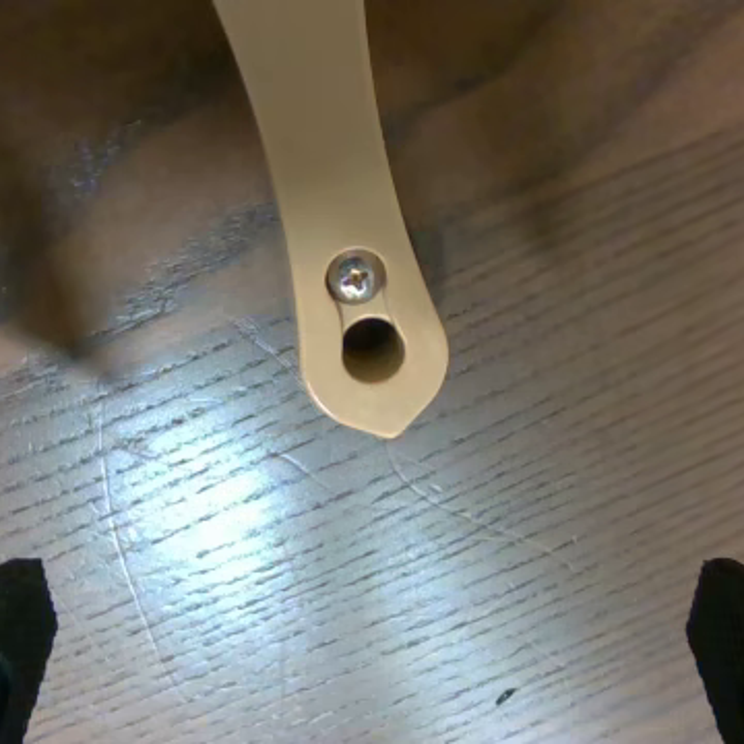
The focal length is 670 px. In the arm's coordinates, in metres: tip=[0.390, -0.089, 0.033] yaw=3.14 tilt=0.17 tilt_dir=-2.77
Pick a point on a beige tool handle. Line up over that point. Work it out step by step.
Beige tool handle: pixel (375, 354)
Going straight down, the gripper lands at: (331, 465)
Error right in the image ~ 0.006 m
Error up in the image ~ 0.028 m
Image right, in the arm's axes = (cos(yaw), sin(yaw)) = (cos(3.14), sin(3.14)) = (-1.000, 0.002)
Image up, in the arm's axes = (-sin(yaw), cos(yaw)) = (-0.002, -1.000)
Move = error right * image right + error up * image up = 0.006 * (-1.000, 0.002) + 0.028 * (-0.002, -1.000) = (-0.006, -0.028) m
Target = tip + move = (0.390, -0.089) + (-0.006, -0.028) = (0.384, -0.117) m
Length of the move = sqrt((-0.006)**2 + (-0.028)**2) = 0.029 m
Already lined up (within 0.02 m)? 0.029 >= 0.02, so no
